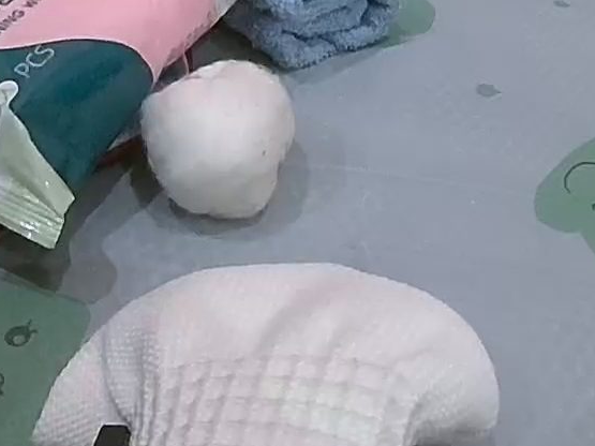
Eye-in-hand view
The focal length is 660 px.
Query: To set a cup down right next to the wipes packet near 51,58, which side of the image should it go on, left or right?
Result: Left.
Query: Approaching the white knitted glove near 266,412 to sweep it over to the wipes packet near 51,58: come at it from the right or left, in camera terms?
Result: Right.
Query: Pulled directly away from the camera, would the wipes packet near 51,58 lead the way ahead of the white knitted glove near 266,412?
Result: Yes.
